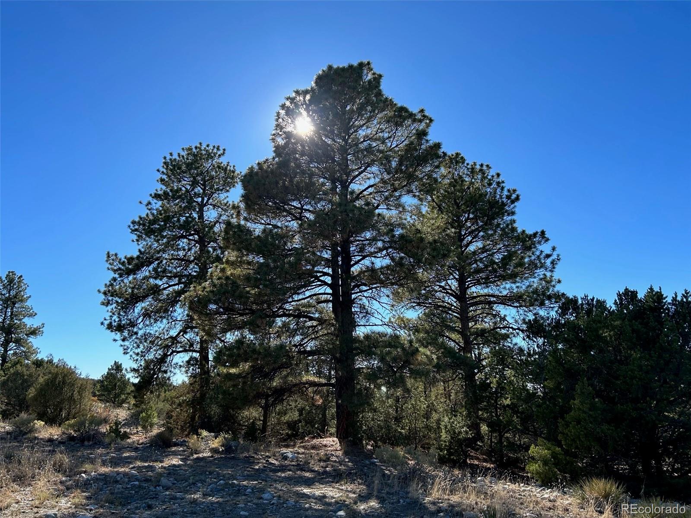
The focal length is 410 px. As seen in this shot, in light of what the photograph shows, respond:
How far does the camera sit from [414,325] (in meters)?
13.3

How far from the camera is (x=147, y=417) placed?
52.9 feet

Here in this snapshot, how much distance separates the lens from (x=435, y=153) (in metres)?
13.1

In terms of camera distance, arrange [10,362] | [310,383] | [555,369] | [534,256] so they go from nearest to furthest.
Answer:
[555,369]
[310,383]
[534,256]
[10,362]

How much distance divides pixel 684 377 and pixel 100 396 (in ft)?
103

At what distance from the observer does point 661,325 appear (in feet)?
31.2

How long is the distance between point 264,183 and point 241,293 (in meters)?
3.57

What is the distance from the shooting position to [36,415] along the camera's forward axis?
15734mm

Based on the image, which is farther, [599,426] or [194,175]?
[194,175]

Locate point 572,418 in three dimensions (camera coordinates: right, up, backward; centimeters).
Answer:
(526, -371, -957)

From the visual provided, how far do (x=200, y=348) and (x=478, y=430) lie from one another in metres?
11.1

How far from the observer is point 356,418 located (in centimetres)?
1282

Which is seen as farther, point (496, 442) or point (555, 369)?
point (496, 442)

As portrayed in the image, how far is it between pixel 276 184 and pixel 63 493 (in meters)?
8.91

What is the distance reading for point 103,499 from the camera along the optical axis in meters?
6.37

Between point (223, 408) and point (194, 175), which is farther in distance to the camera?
point (194, 175)

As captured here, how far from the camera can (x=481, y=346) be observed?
54.0ft

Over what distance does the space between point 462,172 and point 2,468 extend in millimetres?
16774

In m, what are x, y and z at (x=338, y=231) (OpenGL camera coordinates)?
(-0.19, 0.78, -11.76)

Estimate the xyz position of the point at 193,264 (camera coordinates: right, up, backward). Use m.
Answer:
(-6.62, -0.25, -18.00)

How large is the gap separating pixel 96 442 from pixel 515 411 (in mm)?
12861

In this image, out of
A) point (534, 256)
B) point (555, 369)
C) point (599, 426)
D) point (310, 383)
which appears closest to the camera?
point (599, 426)

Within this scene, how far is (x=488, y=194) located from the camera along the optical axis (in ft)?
54.9
